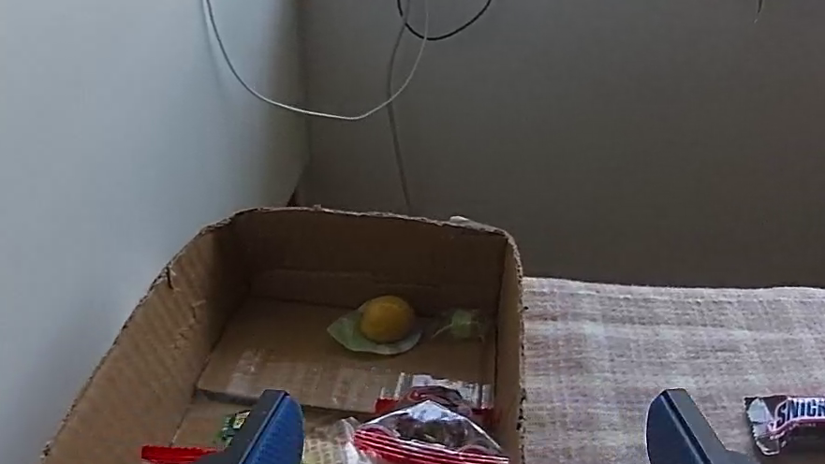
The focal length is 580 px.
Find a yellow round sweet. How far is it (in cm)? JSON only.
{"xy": [390, 318], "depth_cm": 30.1}
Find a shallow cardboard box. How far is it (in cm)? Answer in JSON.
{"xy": [296, 268], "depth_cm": 32.3}
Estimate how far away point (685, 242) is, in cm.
81.1
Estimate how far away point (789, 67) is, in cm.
66.7
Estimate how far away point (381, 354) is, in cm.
29.8
